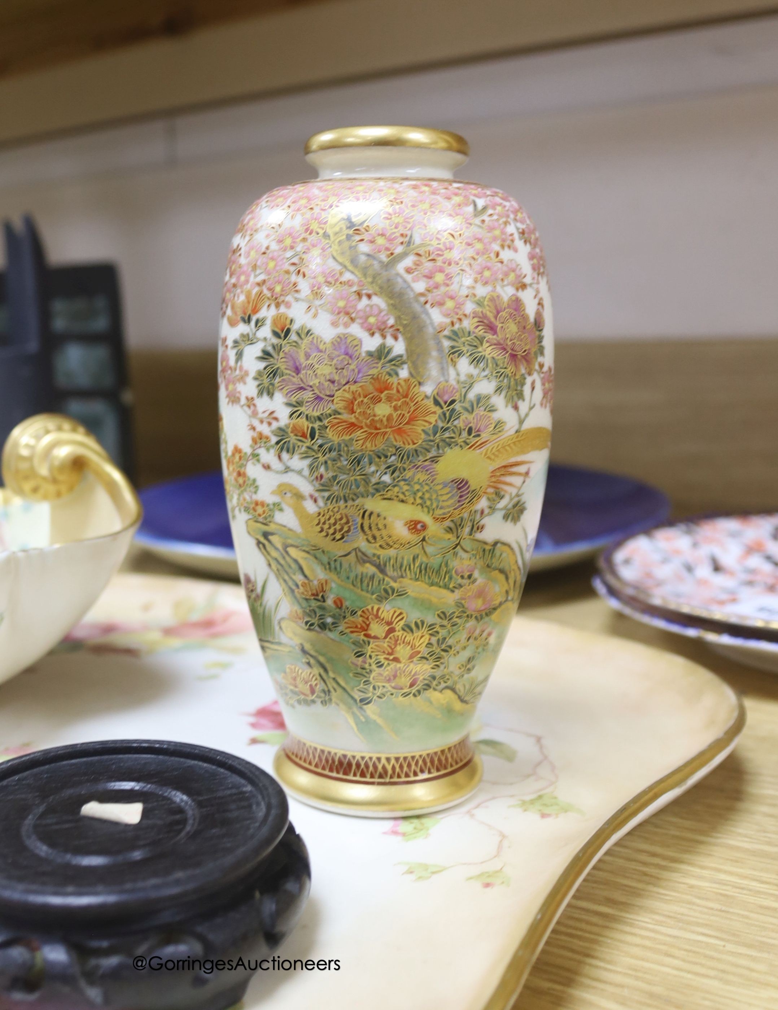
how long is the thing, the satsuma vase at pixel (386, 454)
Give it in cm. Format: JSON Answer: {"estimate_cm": 17.4}
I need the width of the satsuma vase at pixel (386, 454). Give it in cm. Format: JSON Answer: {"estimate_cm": 8.1}
